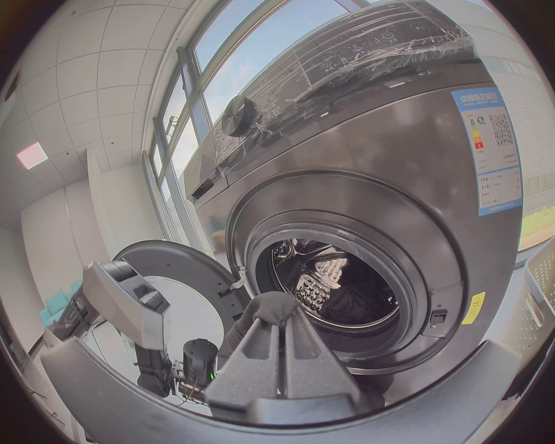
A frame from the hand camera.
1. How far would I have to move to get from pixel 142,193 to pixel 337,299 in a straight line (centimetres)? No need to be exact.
406 cm.
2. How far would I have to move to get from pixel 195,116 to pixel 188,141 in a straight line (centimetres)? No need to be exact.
57 cm.
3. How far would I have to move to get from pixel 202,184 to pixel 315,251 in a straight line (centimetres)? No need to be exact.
44 cm.
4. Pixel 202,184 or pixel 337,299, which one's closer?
Pixel 202,184.
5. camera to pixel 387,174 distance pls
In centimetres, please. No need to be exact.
11 cm.
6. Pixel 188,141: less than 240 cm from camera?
Yes.
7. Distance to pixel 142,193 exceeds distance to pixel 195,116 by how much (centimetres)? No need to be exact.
153 cm.
